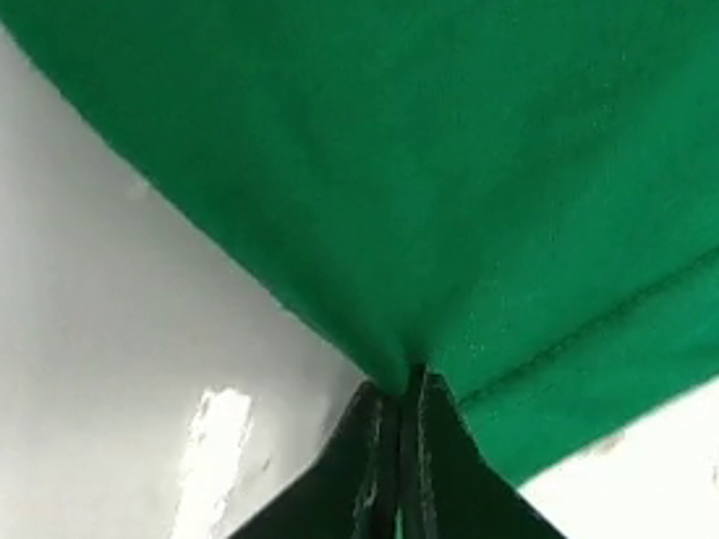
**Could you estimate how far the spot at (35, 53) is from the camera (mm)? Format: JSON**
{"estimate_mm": 117}

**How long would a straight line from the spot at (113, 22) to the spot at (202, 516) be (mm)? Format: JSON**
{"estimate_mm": 82}

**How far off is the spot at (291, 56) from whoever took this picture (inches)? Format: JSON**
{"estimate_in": 4.9}

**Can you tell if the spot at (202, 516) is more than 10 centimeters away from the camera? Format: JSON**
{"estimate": true}

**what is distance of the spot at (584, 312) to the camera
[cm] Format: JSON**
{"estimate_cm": 16.0}

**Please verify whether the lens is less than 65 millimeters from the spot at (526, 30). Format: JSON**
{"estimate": false}

